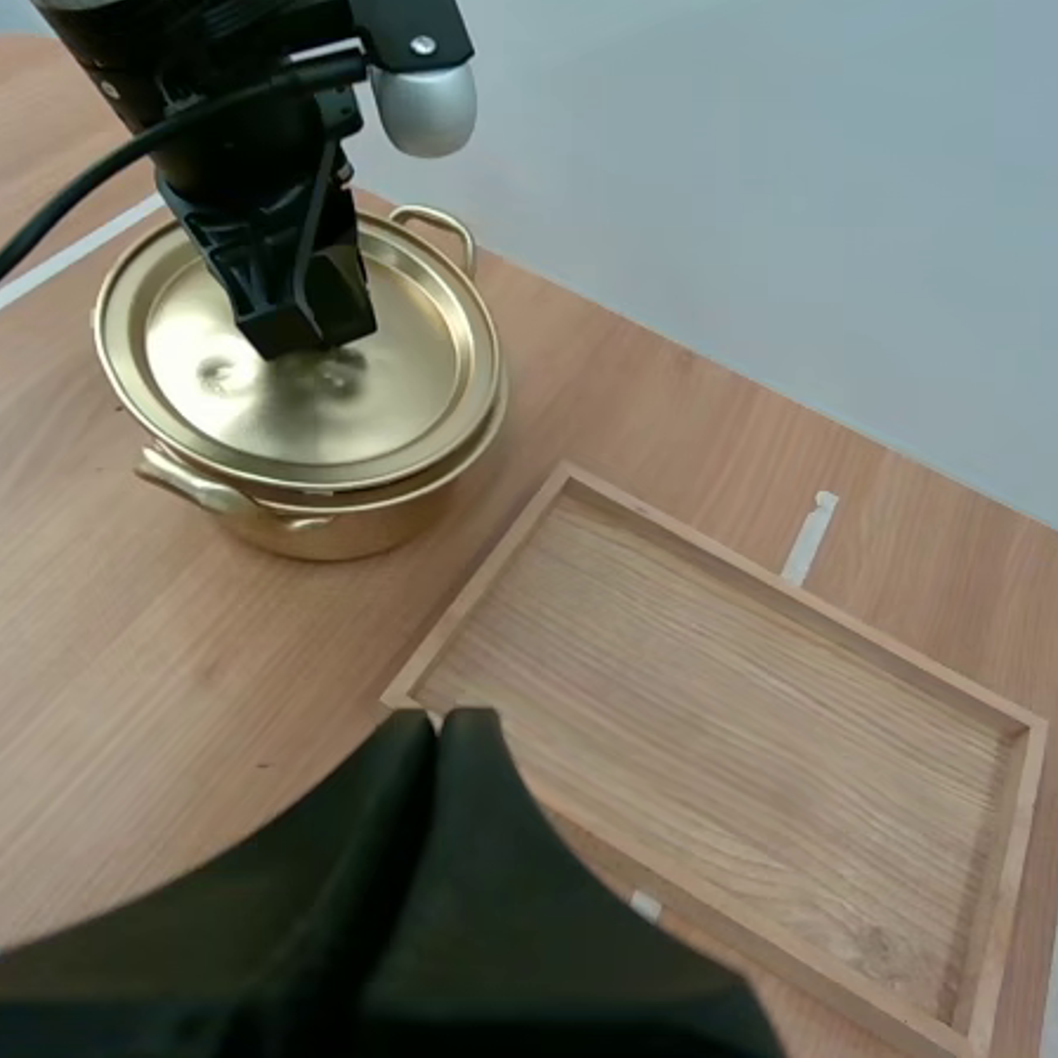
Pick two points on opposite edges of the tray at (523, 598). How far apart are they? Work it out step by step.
Physical size ~ 26.0 cm
Opposite edges: (459, 597), (1014, 911)
Size in pixels = sqrt((1014 - 459)**2 + (911 - 597)**2) = 638 px
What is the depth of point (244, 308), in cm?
30.7
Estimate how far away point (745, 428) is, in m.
0.536
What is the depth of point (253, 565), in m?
0.427
